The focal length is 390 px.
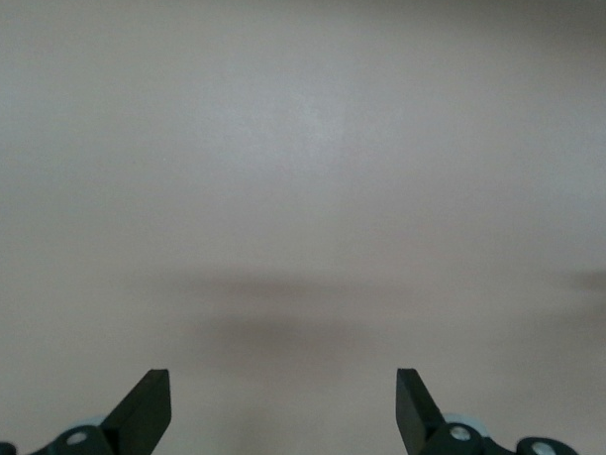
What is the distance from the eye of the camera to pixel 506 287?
0.601m

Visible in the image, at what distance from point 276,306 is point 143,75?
389 mm

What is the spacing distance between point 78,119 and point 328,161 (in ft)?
1.206

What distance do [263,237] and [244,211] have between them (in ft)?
0.160

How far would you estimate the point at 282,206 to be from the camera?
575 mm

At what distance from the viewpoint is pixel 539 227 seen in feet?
1.929

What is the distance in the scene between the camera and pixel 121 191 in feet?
1.878

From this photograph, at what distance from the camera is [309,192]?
572 mm

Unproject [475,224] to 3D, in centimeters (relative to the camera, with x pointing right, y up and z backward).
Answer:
(26.4, 0.5, -58.1)

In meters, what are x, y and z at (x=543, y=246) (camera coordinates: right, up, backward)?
(0.377, -0.030, -0.592)

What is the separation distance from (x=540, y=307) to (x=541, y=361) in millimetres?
91

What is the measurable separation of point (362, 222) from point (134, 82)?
386 millimetres

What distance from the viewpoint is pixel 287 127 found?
55.8 centimetres

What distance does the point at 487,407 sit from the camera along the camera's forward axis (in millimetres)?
619

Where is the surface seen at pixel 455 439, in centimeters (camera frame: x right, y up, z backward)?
(4.1, -5.7, -10.1)

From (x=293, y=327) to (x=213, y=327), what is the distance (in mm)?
125

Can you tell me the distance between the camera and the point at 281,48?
0.542 metres

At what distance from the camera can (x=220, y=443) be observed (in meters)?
0.614
